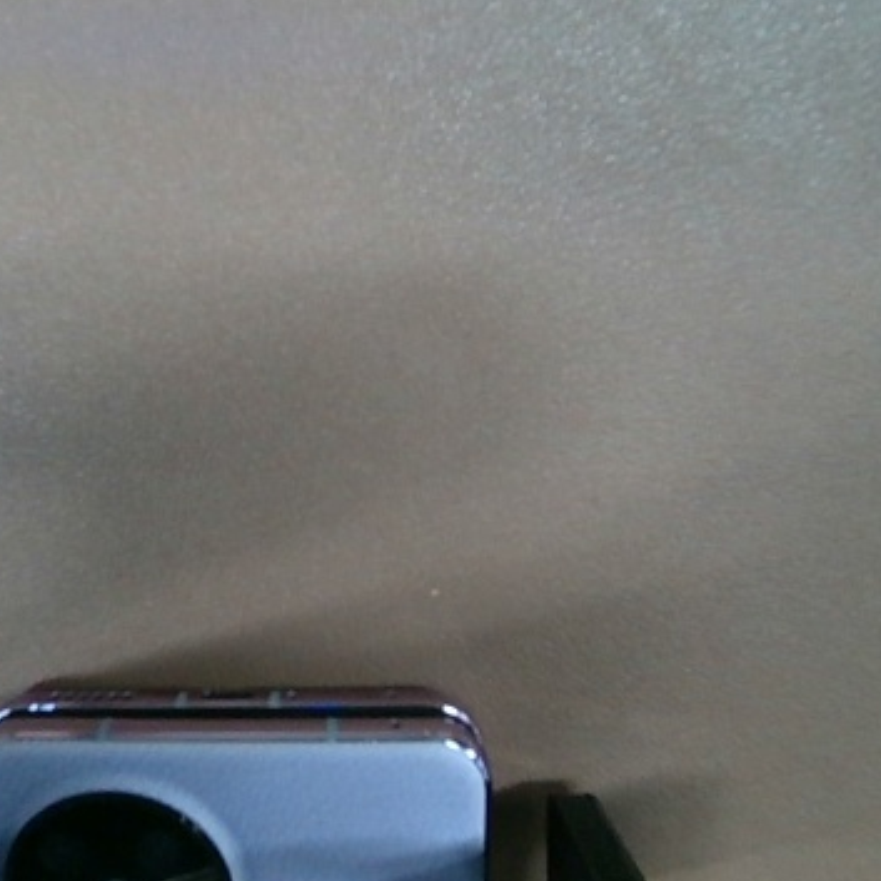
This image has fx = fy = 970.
- how far to the phone at (225, 872) from the fingertips
- Approx. 32 mm.
